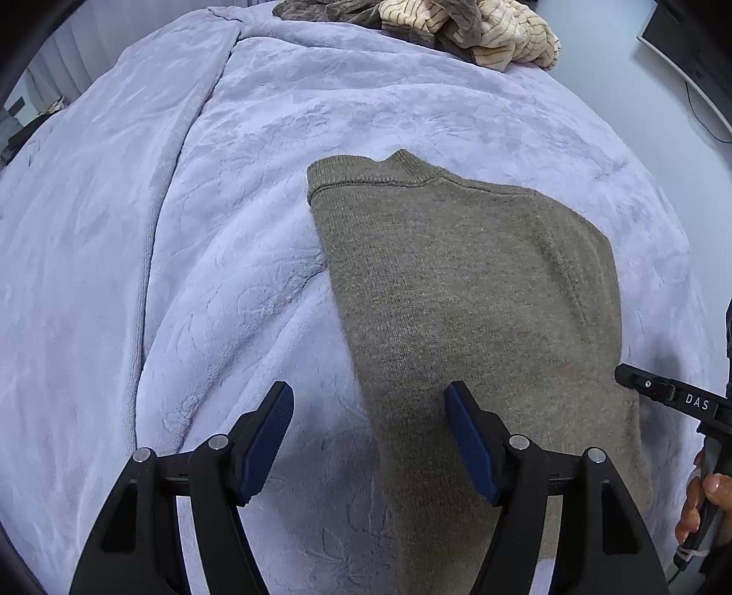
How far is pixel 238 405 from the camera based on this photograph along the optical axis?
0.486 ft

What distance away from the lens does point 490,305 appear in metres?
0.144

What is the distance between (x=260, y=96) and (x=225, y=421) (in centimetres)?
33.2

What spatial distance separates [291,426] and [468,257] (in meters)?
0.141

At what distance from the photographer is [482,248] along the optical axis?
0.531 ft

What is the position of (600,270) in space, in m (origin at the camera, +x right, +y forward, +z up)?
(0.176, 0.160, 0.031)

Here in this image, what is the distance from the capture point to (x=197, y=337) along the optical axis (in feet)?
0.506

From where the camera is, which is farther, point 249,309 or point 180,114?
point 180,114

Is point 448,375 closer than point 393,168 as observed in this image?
Yes

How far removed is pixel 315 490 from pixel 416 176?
213 millimetres

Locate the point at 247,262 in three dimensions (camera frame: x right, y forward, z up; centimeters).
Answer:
(-7.8, 16.8, 3.2)

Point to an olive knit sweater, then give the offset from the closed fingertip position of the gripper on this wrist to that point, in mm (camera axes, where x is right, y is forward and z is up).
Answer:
[457,298], offset (46, 12, 42)

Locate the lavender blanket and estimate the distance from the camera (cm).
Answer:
(228,206), 18.9 cm

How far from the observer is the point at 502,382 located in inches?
5.11

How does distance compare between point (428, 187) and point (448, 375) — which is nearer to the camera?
point (448, 375)

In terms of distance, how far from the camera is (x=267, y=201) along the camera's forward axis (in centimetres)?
19.0

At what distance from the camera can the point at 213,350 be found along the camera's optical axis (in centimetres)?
15.3

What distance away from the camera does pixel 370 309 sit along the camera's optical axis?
13.9 centimetres

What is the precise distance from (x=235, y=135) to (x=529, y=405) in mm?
318

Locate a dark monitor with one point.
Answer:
(686, 55)
